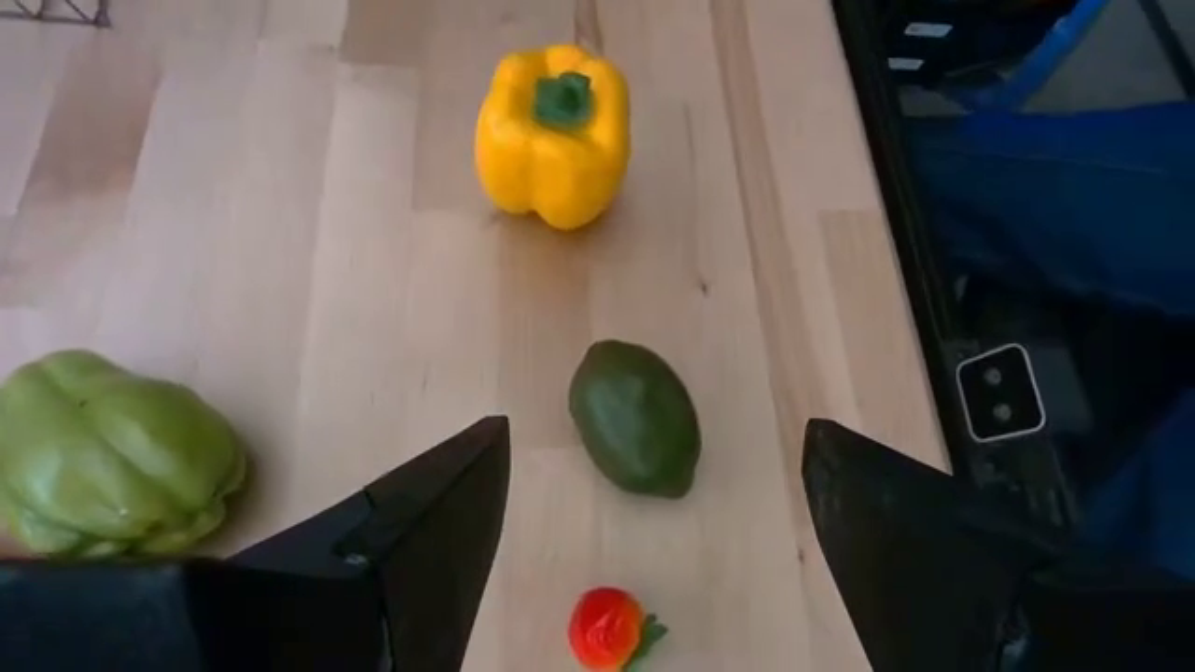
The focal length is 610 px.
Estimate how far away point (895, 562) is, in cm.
7.7
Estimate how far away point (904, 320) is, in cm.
34.5
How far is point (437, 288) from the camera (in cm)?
31.1
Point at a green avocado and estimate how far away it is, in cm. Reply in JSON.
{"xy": [635, 419], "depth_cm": 25.3}
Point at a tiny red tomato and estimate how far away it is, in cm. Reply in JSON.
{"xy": [607, 628], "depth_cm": 24.0}
